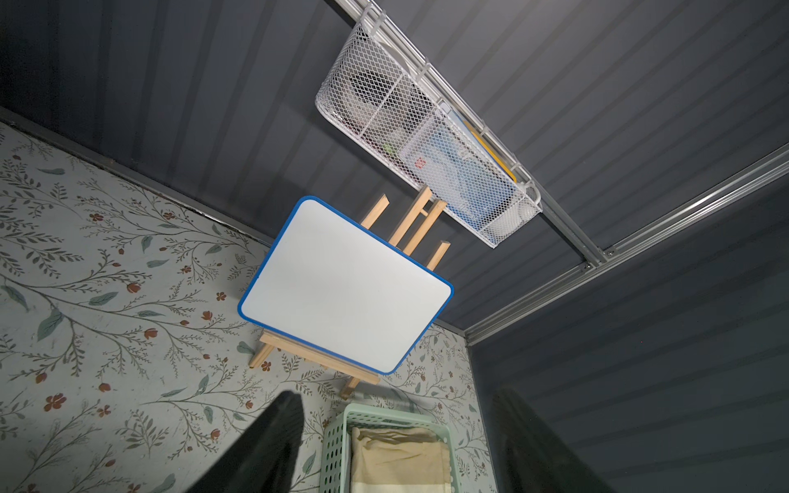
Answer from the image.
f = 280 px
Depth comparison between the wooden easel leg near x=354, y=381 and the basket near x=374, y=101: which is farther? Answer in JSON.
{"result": "wooden easel leg"}
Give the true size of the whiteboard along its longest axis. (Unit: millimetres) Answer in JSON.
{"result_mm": 296}
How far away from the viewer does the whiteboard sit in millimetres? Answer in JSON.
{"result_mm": 443}
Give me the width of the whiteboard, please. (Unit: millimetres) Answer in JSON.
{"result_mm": 208}
